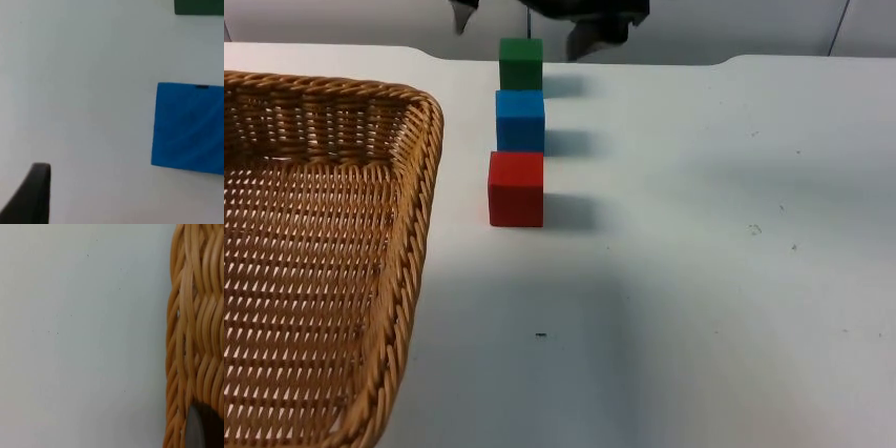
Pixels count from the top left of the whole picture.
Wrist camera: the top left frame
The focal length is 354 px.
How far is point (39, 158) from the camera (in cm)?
28.5
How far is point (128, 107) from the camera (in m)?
0.271
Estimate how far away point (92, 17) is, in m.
0.298
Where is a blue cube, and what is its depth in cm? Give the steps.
Position in the image: (201, 129)
Edges: (198, 172), (205, 85)
Apparent span = √((205 − 198)² + (172 − 85)²) = 87 px
Real span ≈ 4.8 cm
Depth = focal length × real span ÷ apparent span = 354 × 4.8 ÷ 87 = 19.5 cm
